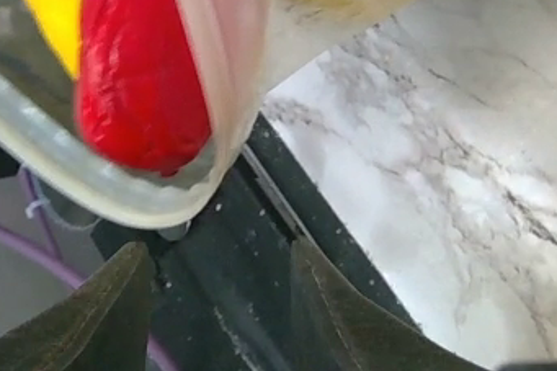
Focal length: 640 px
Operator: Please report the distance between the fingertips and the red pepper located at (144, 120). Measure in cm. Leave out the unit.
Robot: 4.9
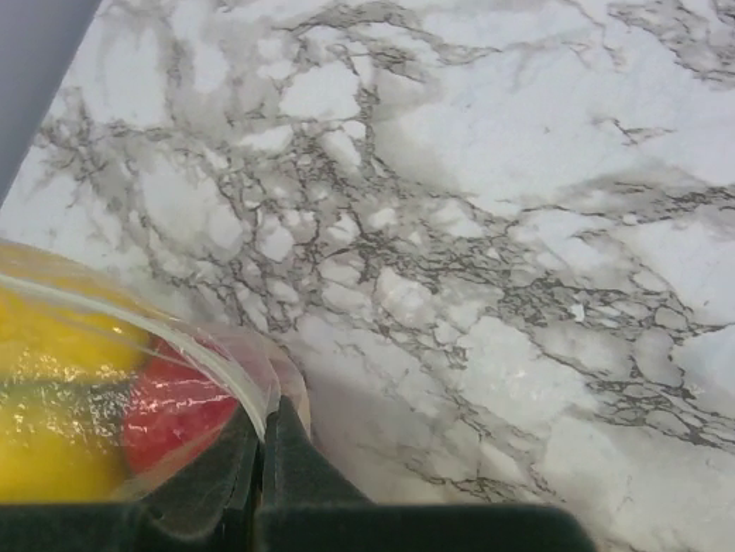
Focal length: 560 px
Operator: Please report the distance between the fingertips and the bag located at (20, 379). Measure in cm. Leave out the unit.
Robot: 9.5
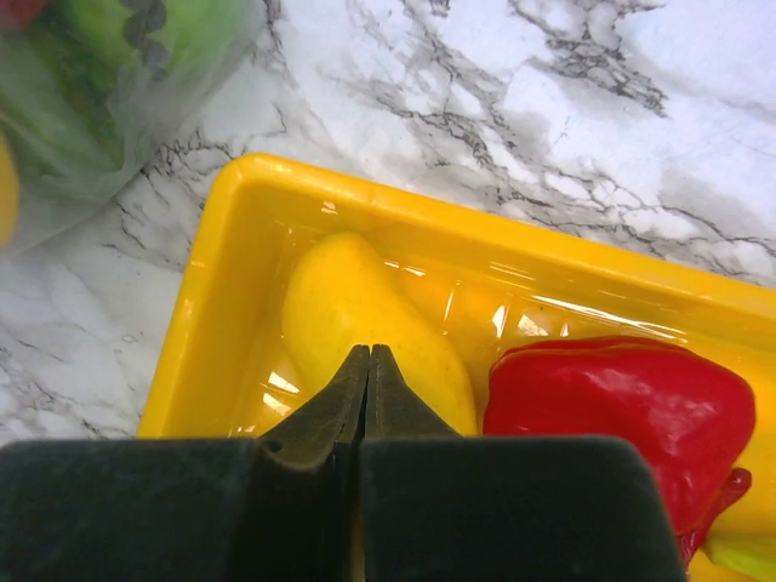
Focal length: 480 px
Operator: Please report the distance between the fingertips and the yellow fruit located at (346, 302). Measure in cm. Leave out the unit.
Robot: 4.3
